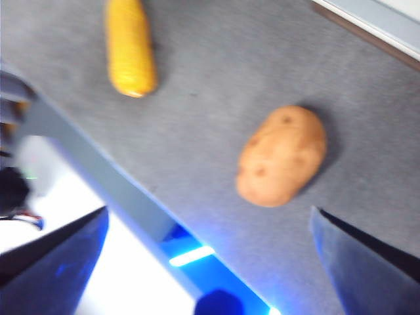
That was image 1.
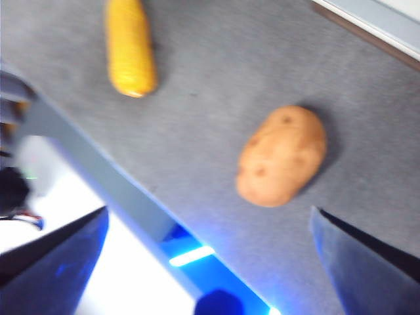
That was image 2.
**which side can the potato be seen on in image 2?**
Right.

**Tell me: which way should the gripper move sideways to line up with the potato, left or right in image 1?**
Right.

